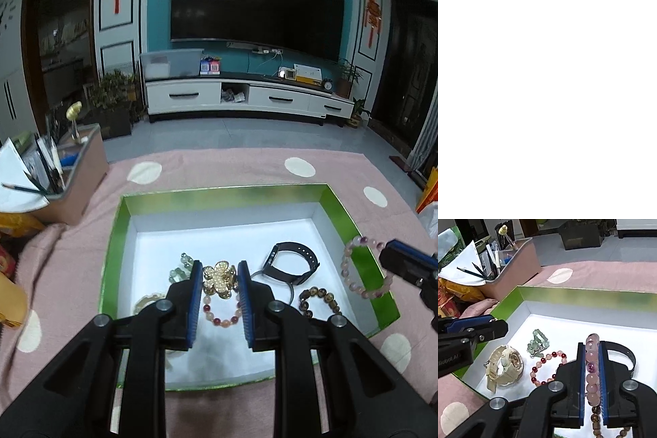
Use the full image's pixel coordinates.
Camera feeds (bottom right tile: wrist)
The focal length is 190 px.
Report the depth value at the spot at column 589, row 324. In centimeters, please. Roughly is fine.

Roughly 33 centimeters

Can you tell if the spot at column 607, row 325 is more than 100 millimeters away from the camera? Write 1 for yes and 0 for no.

1

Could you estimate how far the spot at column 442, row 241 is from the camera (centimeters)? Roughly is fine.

Roughly 55 centimeters

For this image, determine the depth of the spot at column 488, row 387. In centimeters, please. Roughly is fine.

Roughly 29 centimeters

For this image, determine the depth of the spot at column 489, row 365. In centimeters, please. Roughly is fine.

Roughly 31 centimeters

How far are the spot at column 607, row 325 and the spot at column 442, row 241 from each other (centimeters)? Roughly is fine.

Roughly 61 centimeters

